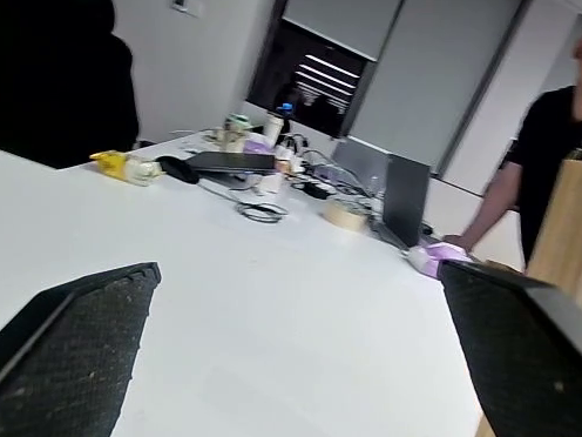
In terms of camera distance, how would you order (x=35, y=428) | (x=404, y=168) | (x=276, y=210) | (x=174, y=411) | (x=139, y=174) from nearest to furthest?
(x=35, y=428), (x=174, y=411), (x=139, y=174), (x=276, y=210), (x=404, y=168)

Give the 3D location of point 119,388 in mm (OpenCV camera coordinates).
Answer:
(-38, 37, 75)

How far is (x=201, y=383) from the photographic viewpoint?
0.829 feet

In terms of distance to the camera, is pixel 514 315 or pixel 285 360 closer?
pixel 514 315

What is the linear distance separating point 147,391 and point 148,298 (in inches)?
6.89

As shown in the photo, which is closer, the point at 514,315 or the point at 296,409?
the point at 514,315

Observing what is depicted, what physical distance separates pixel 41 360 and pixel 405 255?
92.6 cm

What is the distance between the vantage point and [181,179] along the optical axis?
29.55 inches

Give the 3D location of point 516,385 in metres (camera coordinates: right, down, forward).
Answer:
(0.042, 0.031, 0.064)

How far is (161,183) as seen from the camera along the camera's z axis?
685mm

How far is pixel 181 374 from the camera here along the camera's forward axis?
0.255 m

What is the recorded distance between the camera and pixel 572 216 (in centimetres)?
15.5

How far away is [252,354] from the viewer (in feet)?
1.006

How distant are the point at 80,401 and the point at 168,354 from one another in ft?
0.742

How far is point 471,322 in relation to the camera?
80 mm

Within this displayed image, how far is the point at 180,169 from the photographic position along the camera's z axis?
0.754m

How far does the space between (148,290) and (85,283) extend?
0.025m
